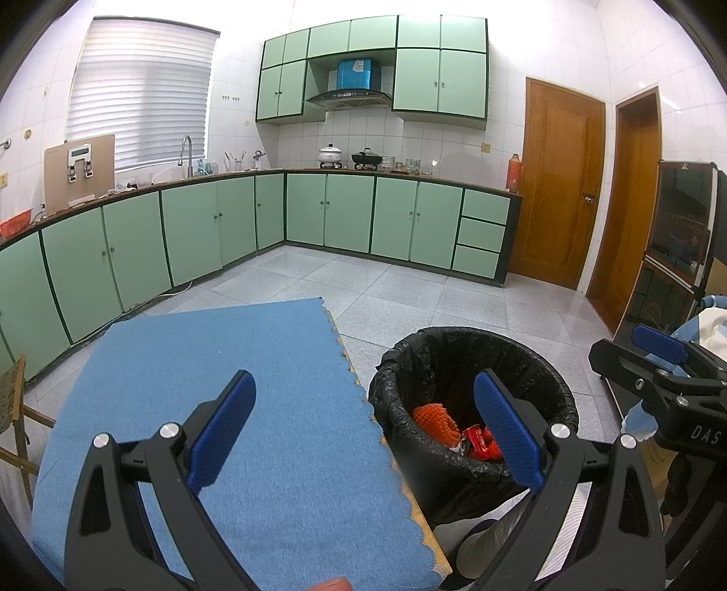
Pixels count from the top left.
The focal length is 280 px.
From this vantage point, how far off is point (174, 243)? Maybe 155.1 cm.
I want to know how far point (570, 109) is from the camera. I'd say 167.3 cm.
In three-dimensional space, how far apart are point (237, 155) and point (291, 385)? Looks like 283.9 cm.
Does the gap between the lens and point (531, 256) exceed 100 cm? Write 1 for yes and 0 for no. 1
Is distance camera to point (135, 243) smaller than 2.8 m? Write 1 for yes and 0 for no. 1
